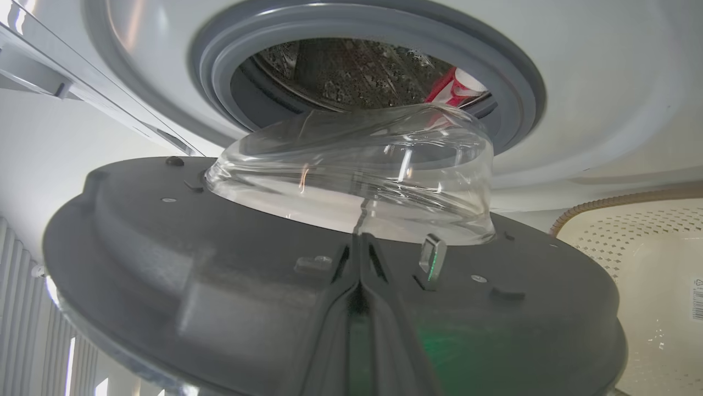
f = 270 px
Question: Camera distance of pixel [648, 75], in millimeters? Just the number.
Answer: 145

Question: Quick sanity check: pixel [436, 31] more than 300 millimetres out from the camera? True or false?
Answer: False

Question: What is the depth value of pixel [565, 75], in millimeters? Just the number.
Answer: 159

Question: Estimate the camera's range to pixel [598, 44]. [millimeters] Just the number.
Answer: 131

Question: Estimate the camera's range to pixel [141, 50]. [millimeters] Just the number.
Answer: 180

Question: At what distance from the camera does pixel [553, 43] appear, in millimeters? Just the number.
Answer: 137

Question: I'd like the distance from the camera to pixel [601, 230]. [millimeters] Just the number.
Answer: 369

